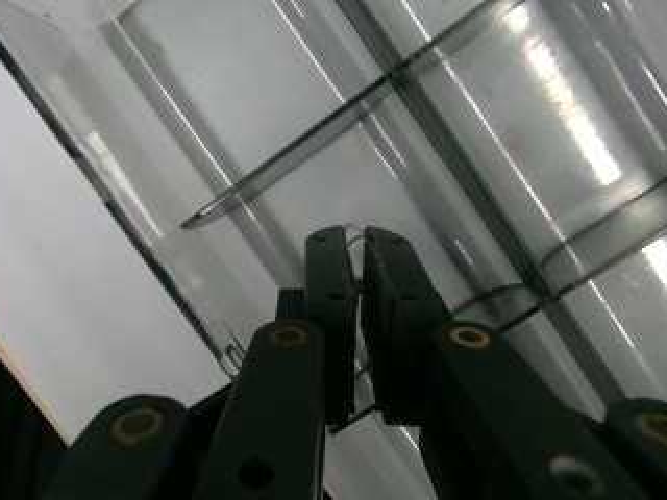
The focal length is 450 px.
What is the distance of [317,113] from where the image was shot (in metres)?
0.117

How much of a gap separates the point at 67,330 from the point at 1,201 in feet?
0.139

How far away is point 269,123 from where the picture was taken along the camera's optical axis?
0.118m

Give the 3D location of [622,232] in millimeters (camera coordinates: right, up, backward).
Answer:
(74, 5, -119)

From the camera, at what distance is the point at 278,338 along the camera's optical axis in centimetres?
7.0

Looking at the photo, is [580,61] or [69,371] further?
[69,371]

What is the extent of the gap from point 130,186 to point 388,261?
79 millimetres

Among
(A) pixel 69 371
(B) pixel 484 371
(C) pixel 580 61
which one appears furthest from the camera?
(A) pixel 69 371

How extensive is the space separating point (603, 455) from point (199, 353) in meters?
0.107

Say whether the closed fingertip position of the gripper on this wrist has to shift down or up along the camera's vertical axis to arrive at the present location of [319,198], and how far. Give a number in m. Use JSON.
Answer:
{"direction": "up", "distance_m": 0.020}

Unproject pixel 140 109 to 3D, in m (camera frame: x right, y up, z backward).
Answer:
(-0.052, 0.038, -0.120)

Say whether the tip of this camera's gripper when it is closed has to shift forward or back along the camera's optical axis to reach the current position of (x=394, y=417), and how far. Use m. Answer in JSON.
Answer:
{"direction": "back", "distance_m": 0.032}

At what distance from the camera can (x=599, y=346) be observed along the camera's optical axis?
0.406 feet

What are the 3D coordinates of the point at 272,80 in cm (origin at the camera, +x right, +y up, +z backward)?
(-1.6, 4.4, -11.6)

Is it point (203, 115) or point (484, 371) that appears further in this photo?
point (203, 115)

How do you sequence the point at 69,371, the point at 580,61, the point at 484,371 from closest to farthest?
the point at 484,371 < the point at 580,61 < the point at 69,371

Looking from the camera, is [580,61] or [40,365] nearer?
[580,61]

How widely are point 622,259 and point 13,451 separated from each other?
231mm

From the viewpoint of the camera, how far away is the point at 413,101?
11.5cm

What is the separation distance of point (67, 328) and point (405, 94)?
118 millimetres

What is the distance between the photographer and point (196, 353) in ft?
0.430

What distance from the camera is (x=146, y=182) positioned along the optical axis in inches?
4.86

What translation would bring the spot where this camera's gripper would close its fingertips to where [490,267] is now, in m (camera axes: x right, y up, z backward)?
(0.037, 0.002, -0.009)

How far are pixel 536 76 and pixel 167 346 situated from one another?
0.124 m

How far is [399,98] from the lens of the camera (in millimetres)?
116

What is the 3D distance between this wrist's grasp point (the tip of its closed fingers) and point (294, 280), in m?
0.020

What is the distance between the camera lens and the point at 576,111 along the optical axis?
0.378ft
